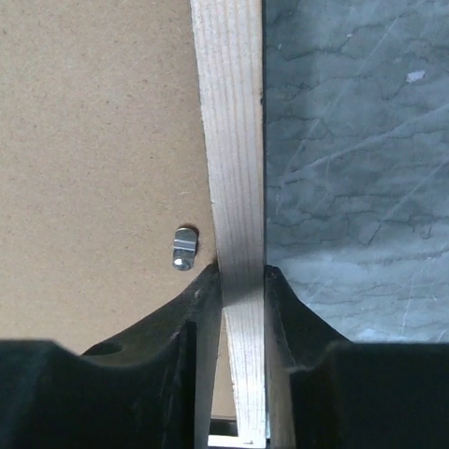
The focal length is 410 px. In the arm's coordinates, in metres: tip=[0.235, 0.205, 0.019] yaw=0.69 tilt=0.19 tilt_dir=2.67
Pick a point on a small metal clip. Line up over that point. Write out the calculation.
Small metal clip: at (185, 238)
Where the gripper would land: (242, 273)
Gap right in the image ≈ -0.020 m
Gap up in the image ≈ 0.013 m
Image right, in the arm's axes = (cos(yaw), sin(yaw)) = (cos(0.69), sin(0.69)) = (0.771, 0.637)
Image up, in the arm's axes = (-sin(yaw), cos(yaw)) = (-0.637, 0.771)
Move = gap right * image right + gap up * image up = -0.020 * (0.771, 0.637) + 0.013 * (-0.637, 0.771) = (-0.024, -0.003) m
Target = tip + move = (0.235, 0.205) + (-0.024, -0.003) = (0.211, 0.202) m
Distance to move = sqrt((-0.024)^2 + (-0.003)^2) = 0.024 m
Lined up before the move (within 0.02 m)? 0.024 >= 0.02, so no
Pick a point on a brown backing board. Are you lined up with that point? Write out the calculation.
Brown backing board: at (31, 167)
Where the gripper would land: (242, 273)
Gap right in the image ≈ -0.067 m
Gap up in the image ≈ 0.041 m
Image right, in the arm's axes = (cos(yaw), sin(yaw)) = (cos(0.69), sin(0.69)) = (0.771, 0.637)
Image up, in the arm's axes = (-sin(yaw), cos(yaw)) = (-0.637, 0.771)
Move = gap right * image right + gap up * image up = -0.067 * (0.771, 0.637) + 0.041 * (-0.637, 0.771) = (-0.078, -0.011) m
Target = tip + move = (0.235, 0.205) + (-0.078, -0.011) = (0.157, 0.194) m
Distance to move = sqrt((-0.078)^2 + (-0.011)^2) = 0.079 m
Lined up (within 0.02 m)? 0.079 >= 0.02, so no
